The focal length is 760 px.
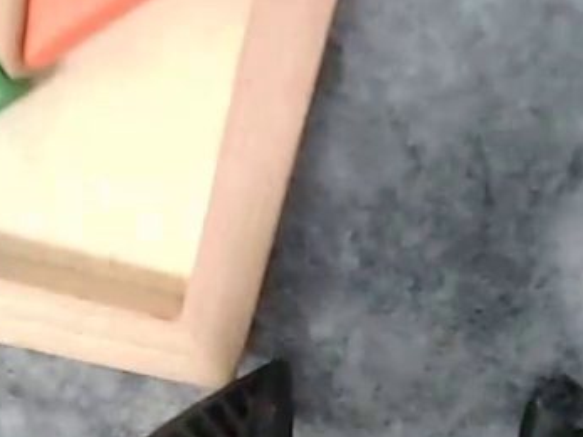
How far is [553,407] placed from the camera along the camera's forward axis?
0.108m

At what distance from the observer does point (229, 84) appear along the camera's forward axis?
103 millimetres

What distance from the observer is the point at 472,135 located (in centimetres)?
10.4

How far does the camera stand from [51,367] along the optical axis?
0.392 ft

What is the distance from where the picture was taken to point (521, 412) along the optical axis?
0.115 meters

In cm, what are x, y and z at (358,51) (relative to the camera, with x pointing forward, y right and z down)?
(10.2, 0.9, -2.2)

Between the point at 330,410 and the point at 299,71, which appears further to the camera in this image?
the point at 330,410

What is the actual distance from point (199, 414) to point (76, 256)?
2.9cm

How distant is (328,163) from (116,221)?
1.23 inches

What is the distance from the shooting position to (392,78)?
0.103 metres

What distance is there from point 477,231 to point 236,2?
0.045m

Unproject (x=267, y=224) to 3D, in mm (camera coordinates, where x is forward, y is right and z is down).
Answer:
(102, -3, 1)

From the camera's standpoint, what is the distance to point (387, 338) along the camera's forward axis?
0.114 meters

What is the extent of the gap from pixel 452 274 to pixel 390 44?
0.112 feet

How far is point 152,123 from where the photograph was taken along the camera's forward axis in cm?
10.6

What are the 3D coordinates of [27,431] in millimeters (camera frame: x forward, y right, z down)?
(123, -42, 34)

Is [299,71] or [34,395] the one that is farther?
[34,395]

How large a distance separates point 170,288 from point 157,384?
18mm

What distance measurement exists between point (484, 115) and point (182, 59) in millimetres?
41

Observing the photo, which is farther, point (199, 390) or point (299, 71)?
point (199, 390)

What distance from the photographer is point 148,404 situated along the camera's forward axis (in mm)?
121
